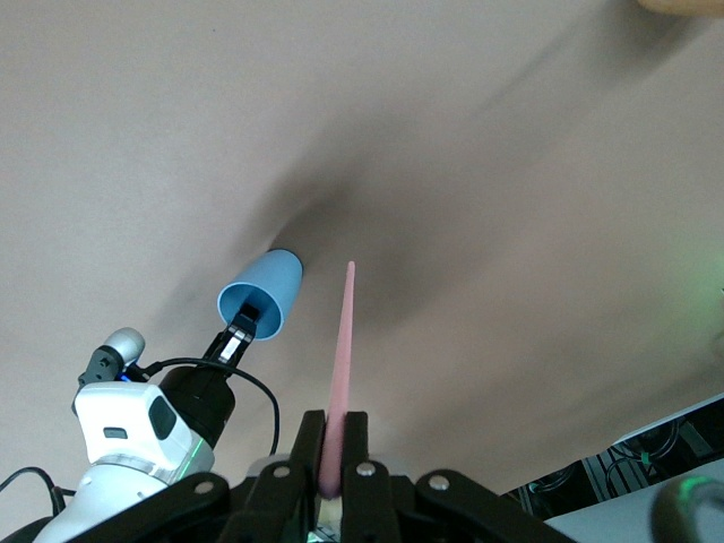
I need the actual distance from the pink chopstick at <338, 385> to the point at <36, 165>, not the on-screen one.
Answer:
20.7 in
Please tell me the depth of the pink chopstick at <338, 385> as seen from the camera.
Answer:
6.8 in
Where along the depth axis is the point at <44, 160>, counting from the camera?
Answer:
19.7 in
